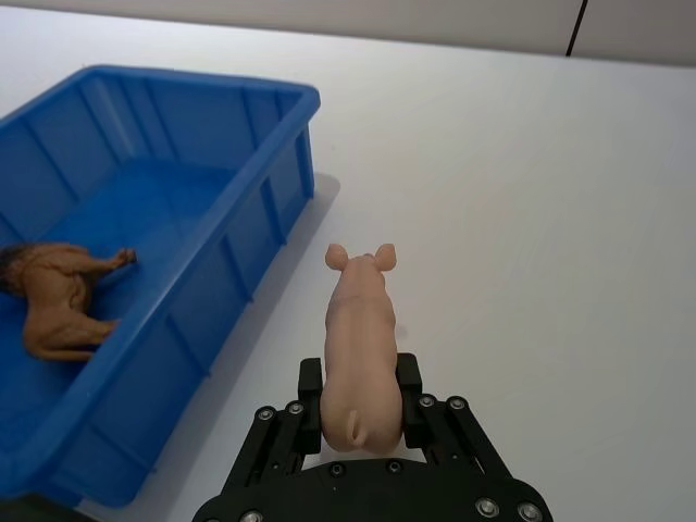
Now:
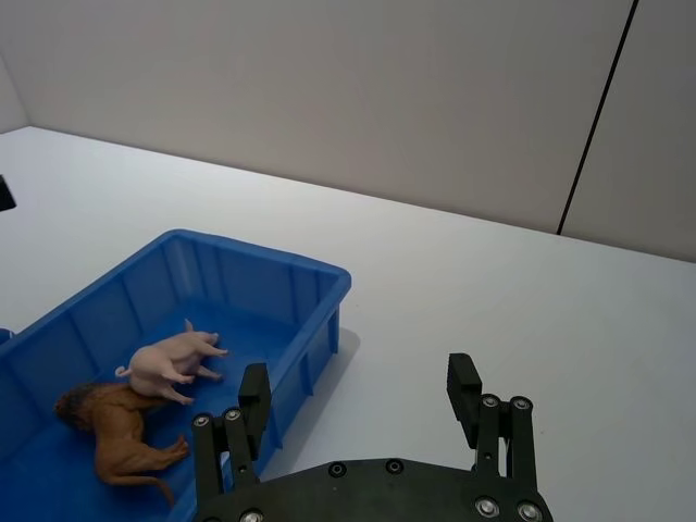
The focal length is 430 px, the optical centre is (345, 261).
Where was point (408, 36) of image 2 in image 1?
out of view
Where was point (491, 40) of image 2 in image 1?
out of view
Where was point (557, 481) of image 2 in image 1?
[581, 306]
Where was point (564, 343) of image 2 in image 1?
[581, 166]
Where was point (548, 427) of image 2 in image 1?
[568, 253]
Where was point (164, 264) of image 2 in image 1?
[89, 115]
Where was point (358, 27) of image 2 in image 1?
out of view
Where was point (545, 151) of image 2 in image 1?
out of view
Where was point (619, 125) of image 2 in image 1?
out of view
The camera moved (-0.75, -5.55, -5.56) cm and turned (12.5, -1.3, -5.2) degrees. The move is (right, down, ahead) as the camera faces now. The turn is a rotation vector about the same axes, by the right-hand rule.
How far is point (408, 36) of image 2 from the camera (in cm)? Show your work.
In image 1: out of view, so can't triangulate
Depth ≈ 47.5 cm
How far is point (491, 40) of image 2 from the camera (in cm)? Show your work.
In image 1: out of view, so can't triangulate
Depth ≈ 44.3 cm
